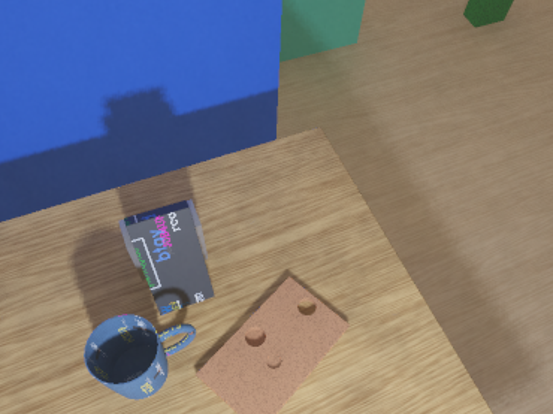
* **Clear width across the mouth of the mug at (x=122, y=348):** 73 mm
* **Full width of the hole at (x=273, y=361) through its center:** 18 mm
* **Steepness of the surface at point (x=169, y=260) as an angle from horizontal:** 65°
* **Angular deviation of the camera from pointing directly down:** 33°
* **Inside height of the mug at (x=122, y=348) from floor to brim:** 92 mm
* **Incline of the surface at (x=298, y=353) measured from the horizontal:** 0°
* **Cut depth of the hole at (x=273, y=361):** 4 mm
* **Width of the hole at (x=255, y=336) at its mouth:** 26 mm
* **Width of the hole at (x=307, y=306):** 25 mm
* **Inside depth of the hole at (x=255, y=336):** 9 mm
